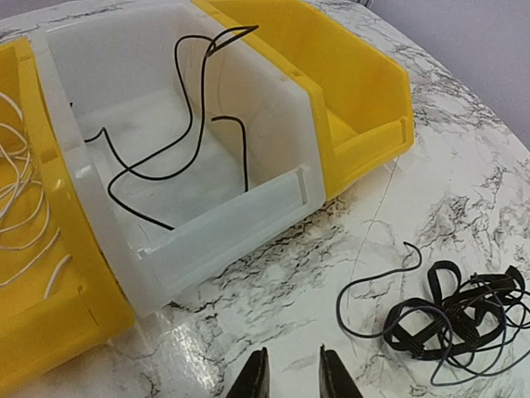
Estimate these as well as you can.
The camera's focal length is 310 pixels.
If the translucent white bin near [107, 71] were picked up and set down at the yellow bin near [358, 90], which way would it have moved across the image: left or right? Right.
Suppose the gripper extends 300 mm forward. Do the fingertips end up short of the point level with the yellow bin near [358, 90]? No.
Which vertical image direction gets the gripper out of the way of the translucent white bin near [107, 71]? Down.
